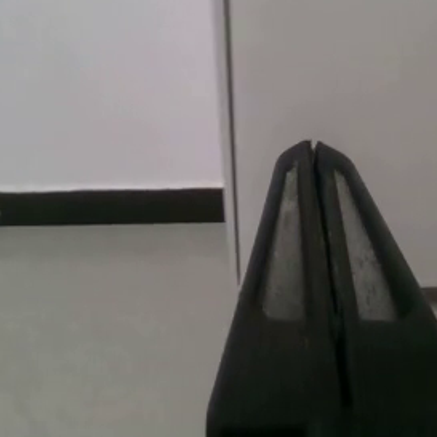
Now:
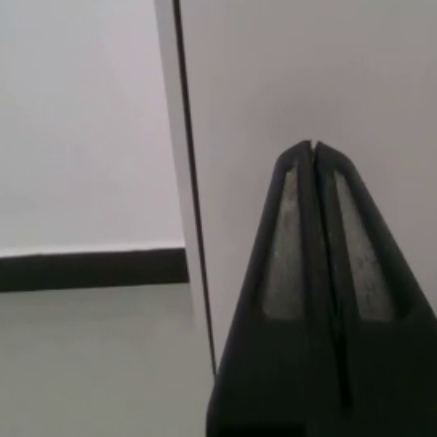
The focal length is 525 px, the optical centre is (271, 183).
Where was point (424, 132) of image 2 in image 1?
[410, 43]
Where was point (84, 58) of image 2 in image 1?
[137, 12]
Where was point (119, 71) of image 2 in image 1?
[165, 23]
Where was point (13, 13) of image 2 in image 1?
out of view
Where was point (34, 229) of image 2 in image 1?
[84, 166]
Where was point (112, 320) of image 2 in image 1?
[149, 248]
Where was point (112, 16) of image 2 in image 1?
out of view
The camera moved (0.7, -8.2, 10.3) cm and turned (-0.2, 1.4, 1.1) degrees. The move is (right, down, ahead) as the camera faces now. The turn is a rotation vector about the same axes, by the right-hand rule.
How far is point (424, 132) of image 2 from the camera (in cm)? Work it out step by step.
Match in image 1: (410, 43)
Lens distortion: small
Corrected for the turn = (410, 43) rotated by (0.2, -1.4, -1.1) degrees = (394, 39)
Shift in y = 39 - 132 = -93 px
Pixels from centre = 39 - 183 = -144 px
Depth = (focal length * move down - pixels from centre * move ahead) / shift = (525 * (-8.2) - (-144) * 10.3) / (-93) = (-4305 - (-1483.2)) / (-93) = -2821.8 / (-93) = 30.3 cm
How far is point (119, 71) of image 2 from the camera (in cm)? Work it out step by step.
Match in image 1: (165, 23)
Lens distortion: small
Corrected for the turn = (165, 23) rotated by (0.2, -1.4, -1.1) degrees = (148, 22)
Shift in y = 22 - 71 = -49 px
Pixels from centre = 22 - 183 = -161 px
Depth = (focal length * move down - pixels from centre * move ahead) / shift = (525 * (-8.2) - (-161) * 10.3) / (-49) = (-4305 - (-1658.3)) / (-49) = -2646.7 / (-49) = 54.0 cm
